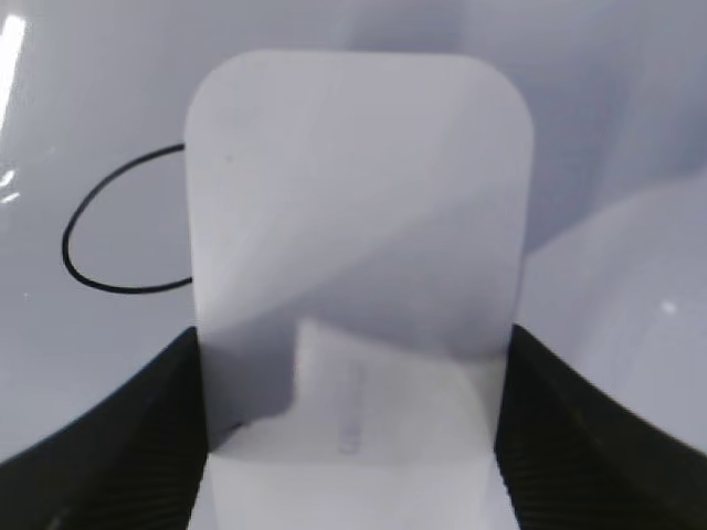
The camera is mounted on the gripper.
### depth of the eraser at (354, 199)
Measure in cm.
9.8 cm from the camera.

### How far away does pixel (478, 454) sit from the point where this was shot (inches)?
The camera is 4.5 in from pixel (478, 454).

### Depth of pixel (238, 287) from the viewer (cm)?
Looks like 10.2 cm.

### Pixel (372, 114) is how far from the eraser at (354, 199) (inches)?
About 0.6 in, straight-line.

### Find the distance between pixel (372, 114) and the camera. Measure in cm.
It's roughly 9.4 cm from the lens.

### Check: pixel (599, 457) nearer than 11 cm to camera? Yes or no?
yes

